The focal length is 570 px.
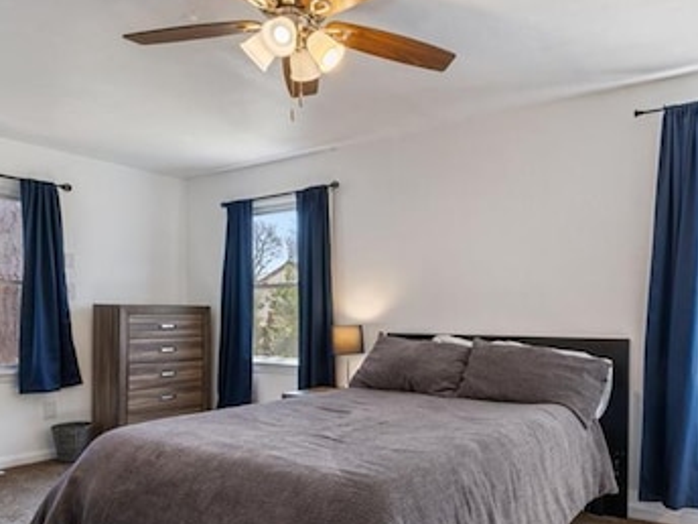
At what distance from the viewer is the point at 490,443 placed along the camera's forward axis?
2022mm

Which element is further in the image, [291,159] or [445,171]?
[291,159]

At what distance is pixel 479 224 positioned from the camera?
3.81 m

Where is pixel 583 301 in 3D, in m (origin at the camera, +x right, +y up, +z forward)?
(1.43, -0.24, 3.27)

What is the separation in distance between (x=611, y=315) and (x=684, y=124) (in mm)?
1126

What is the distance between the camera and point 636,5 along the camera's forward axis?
2368 millimetres

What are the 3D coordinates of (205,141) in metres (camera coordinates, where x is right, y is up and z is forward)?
(-1.06, 0.92, 4.70)

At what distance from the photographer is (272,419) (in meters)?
2.50

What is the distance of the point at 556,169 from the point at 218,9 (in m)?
2.08

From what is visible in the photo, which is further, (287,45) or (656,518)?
(656,518)

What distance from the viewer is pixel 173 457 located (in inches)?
80.0

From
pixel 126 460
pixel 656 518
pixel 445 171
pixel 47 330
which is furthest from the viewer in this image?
pixel 47 330

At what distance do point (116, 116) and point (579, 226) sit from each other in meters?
3.15

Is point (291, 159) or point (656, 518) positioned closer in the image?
point (656, 518)

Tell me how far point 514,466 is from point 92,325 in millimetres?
4258

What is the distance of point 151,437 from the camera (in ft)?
7.24

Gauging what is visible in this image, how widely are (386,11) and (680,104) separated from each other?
1720 mm

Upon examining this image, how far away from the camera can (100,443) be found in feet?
7.51

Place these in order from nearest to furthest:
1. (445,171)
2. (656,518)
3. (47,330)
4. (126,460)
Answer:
1. (126,460)
2. (656,518)
3. (445,171)
4. (47,330)

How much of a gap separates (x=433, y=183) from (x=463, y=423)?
86.9 inches

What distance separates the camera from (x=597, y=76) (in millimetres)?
3089

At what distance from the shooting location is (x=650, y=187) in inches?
120

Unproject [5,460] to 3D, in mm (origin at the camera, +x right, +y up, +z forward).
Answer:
(-2546, -1515, 4663)
